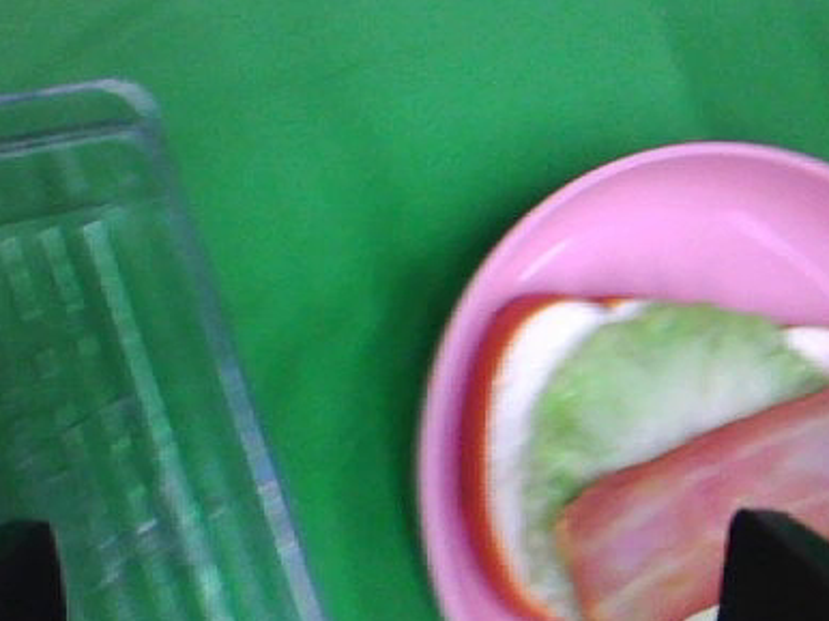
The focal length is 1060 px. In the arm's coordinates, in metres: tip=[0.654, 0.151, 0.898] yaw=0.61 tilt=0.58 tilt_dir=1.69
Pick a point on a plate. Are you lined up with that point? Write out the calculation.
Plate: at (752, 228)
Spot straight below the gripper: (185, 513)
Offset right in the image ≈ 0.173 m
Offset up in the image ≈ 0.089 m
Image right, in the arm's axes = (cos(yaw), sin(yaw)) = (cos(0.61), sin(0.61)) = (0.820, 0.573)
Image up, in the arm's axes = (-sin(yaw), cos(yaw)) = (-0.573, 0.820)
Move = offset right × image right + offset up × image up = 0.173 × (0.820, 0.573) + 0.089 × (-0.573, 0.820) = (0.091, 0.172) m
Target = tip + move = (0.654, 0.151) + (0.091, 0.172) = (0.745, 0.323) m
Length of the move = √(0.091² + 0.172²) = 0.195 m
Lined up (within 0.02 m)? 0.195 ≥ 0.02, so no
